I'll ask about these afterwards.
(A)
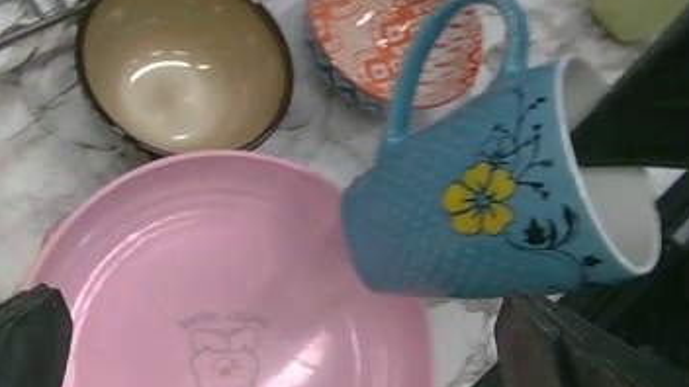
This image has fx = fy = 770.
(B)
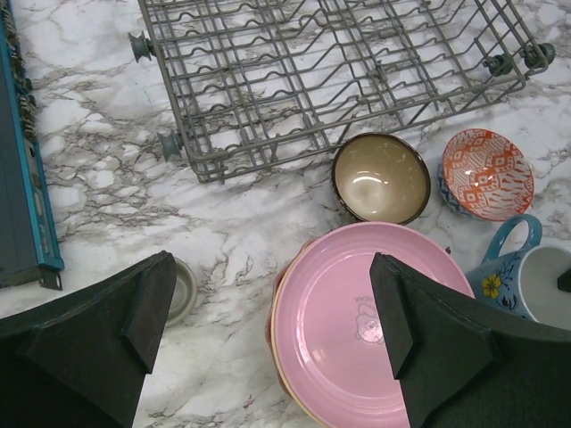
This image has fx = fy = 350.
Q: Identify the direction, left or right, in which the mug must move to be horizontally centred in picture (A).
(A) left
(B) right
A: A
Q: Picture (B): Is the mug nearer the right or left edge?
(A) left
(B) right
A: B
